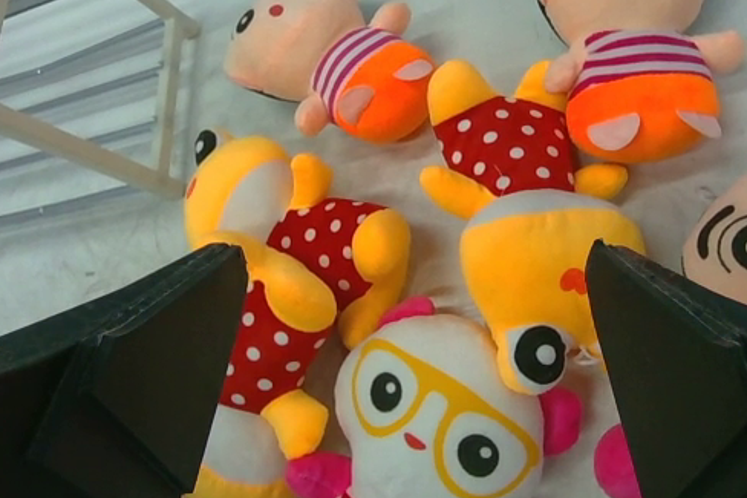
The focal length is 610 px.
Compared with the spot now at the image centre, does the yellow toy located at (536, 212) slip out of the picture later or earlier when the camera turns right?
later

A puck slides from the yellow toy located at (536, 212) horizontally toward the left border of the image. Will it go over the image's central vertical line?
yes

